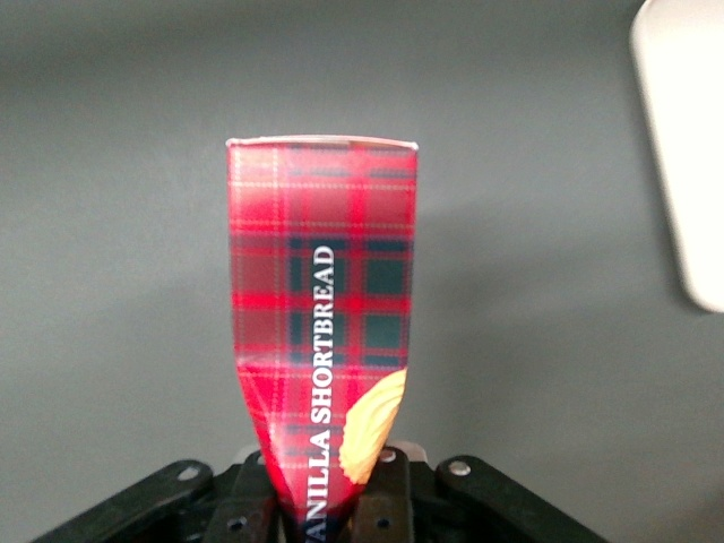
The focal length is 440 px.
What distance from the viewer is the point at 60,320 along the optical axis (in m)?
0.383

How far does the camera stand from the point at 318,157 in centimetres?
8.7

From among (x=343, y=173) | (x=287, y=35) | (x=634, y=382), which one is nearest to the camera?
(x=343, y=173)

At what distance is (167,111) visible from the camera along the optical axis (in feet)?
1.177

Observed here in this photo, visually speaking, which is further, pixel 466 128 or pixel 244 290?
pixel 466 128

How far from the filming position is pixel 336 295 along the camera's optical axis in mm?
92

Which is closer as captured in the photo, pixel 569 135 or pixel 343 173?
pixel 343 173

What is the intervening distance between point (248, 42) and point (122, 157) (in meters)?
0.141

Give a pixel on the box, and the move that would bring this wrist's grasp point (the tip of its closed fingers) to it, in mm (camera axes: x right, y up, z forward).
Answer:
(327, 318), offset (4, 44, -71)

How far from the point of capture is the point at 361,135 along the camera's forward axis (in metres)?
0.359

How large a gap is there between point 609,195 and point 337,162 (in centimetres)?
34.8

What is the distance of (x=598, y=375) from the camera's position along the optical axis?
384mm

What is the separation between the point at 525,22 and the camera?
345mm

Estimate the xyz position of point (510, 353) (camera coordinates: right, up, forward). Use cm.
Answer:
(12.7, -6.6, 38.2)

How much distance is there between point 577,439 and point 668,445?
0.267 ft

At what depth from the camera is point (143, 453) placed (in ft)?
1.310

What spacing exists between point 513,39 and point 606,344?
0.267 meters

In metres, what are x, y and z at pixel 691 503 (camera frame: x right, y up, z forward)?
(0.297, -0.206, 0.399)
